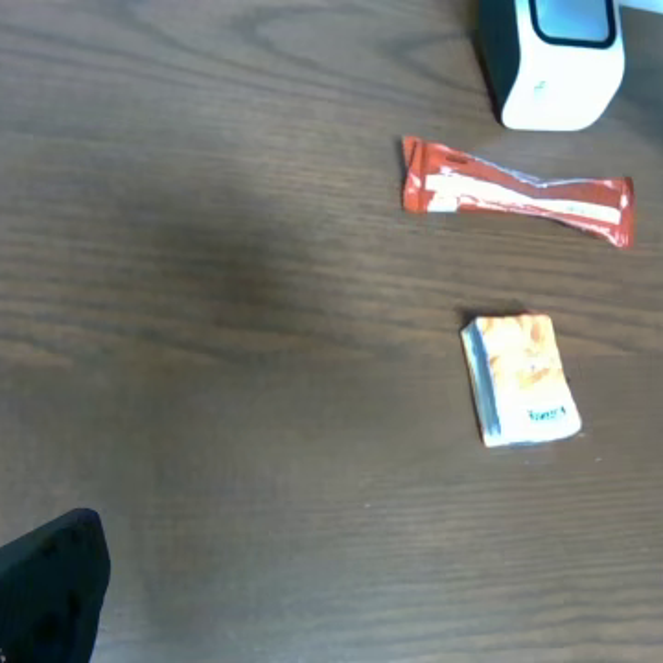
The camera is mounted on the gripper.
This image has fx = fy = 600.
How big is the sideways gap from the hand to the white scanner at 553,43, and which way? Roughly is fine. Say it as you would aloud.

Four inches right.

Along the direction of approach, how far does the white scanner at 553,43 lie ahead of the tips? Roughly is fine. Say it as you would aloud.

Fifteen inches.

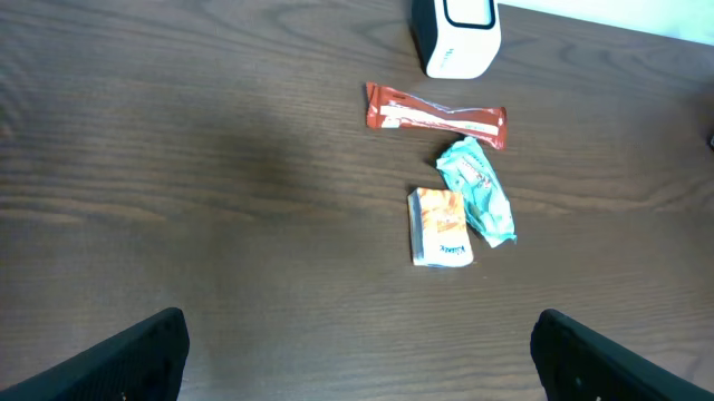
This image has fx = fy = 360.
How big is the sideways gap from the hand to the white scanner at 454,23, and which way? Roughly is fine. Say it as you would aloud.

Four inches right.

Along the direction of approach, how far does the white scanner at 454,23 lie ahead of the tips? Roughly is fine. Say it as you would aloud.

Fifteen inches.

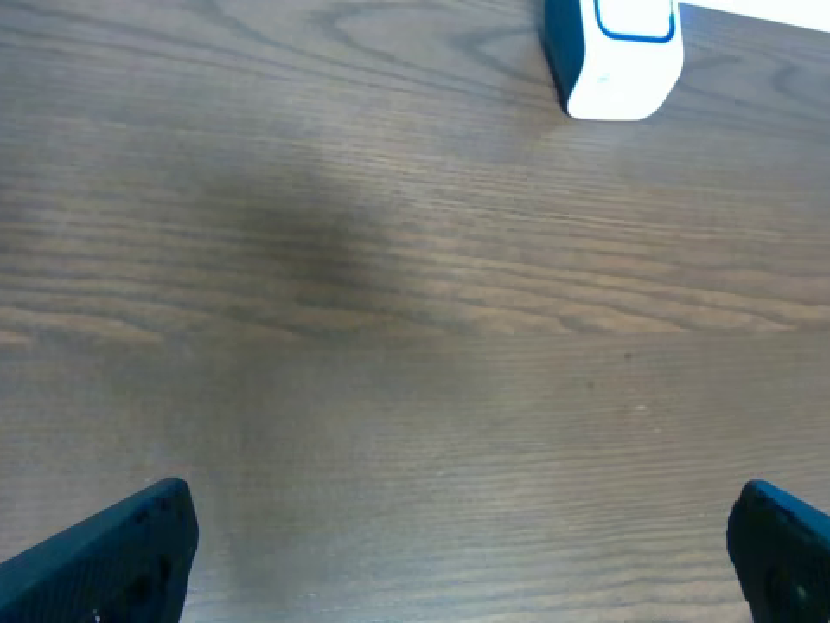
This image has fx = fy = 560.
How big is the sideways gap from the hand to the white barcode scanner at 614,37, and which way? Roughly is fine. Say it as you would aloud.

Four inches right.

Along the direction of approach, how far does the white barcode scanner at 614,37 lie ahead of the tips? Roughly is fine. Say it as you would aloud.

Fifteen inches.

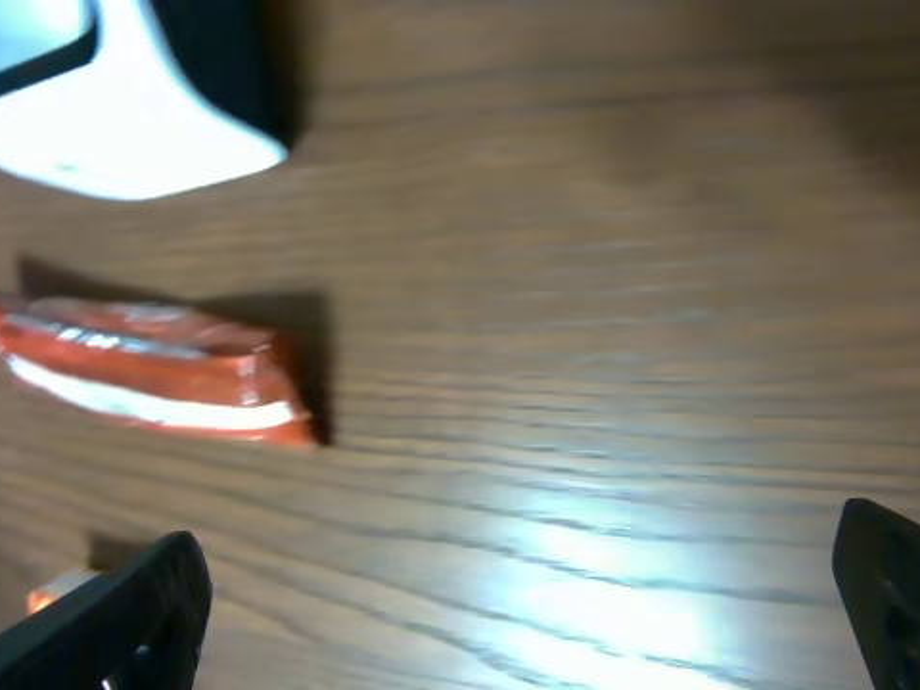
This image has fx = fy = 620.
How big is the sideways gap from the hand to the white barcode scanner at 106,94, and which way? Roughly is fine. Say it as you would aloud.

Four inches left.

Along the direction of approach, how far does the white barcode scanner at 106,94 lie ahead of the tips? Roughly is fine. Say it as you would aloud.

Four inches.

